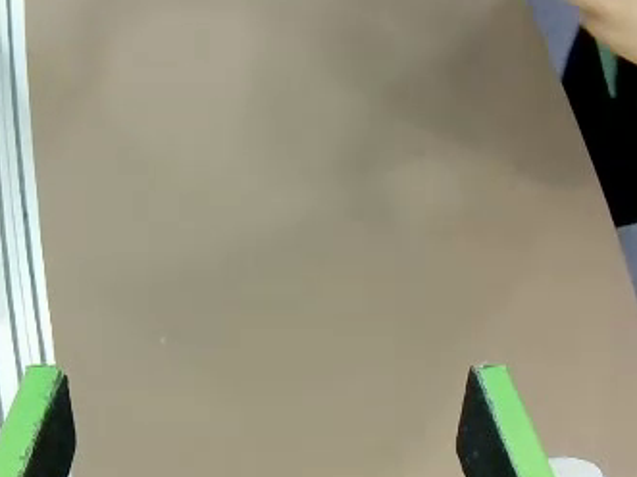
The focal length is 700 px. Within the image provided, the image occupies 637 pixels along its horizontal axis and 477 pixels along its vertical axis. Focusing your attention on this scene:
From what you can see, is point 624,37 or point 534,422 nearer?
point 624,37

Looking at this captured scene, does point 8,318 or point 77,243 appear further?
point 8,318

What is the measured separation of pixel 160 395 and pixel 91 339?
0.084 m

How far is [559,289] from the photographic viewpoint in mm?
704

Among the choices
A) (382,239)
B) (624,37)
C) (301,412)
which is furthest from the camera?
(382,239)

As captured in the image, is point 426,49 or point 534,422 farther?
point 426,49

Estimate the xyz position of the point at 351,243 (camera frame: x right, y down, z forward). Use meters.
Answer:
(0.032, 0.005, 0.686)

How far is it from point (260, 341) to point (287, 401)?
6.1cm

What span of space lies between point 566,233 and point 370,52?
29.2cm

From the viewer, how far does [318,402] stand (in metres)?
0.636

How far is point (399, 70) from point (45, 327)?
49.4 centimetres

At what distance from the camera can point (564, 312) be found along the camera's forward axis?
697 mm

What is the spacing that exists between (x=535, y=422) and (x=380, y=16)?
0.473 meters

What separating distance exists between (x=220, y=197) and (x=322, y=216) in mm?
103

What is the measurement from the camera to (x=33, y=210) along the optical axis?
0.791 m

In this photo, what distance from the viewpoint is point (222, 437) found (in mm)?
615

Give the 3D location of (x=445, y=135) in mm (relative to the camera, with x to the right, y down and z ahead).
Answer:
(137, -109, 737)

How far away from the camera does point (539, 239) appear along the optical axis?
2.353ft

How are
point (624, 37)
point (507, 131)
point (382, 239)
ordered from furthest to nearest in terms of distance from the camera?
point (507, 131) > point (382, 239) > point (624, 37)

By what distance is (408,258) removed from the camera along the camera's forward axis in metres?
0.690

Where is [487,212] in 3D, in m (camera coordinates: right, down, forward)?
(0.178, -0.026, 0.718)

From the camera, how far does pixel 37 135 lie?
675 mm

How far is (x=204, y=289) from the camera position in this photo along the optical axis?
0.654 m
